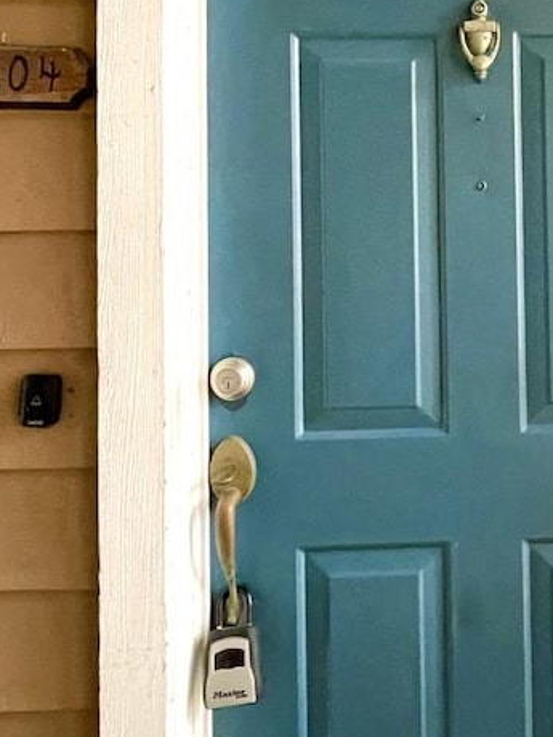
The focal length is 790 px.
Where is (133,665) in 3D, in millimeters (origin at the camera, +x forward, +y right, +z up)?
(1101, -176, -374)

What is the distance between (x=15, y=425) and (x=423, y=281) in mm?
589

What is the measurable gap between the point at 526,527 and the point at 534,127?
584mm

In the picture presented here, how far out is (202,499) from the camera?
3.89 ft

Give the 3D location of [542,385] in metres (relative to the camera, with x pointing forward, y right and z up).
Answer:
(1.13, 0.39, -0.02)

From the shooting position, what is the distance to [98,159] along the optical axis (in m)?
1.04

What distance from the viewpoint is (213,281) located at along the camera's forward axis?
3.77 ft

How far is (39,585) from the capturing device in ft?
3.69

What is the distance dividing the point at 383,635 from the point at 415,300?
1.58ft

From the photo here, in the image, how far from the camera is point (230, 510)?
1.14 meters

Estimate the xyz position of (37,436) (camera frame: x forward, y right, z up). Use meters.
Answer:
(1.11, -0.31, -0.08)

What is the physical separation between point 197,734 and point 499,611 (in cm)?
45

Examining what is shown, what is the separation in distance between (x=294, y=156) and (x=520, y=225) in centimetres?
35

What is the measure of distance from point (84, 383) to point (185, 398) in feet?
0.44

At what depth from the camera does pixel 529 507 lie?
1145 mm

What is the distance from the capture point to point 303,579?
3.90ft

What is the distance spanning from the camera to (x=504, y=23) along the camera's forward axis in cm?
106

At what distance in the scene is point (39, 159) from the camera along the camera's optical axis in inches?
41.9
